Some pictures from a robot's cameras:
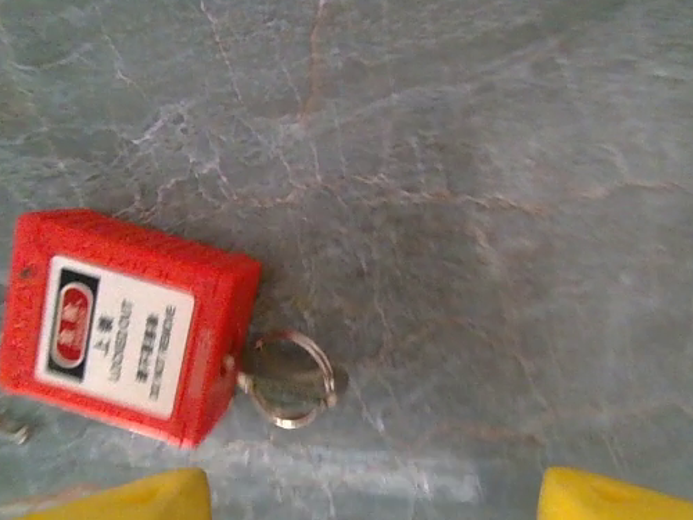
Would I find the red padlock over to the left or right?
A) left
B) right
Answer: A
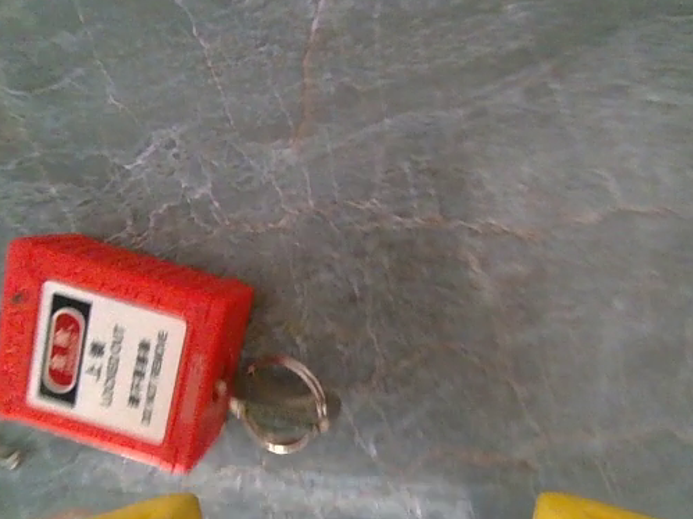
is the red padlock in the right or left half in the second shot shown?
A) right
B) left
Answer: B
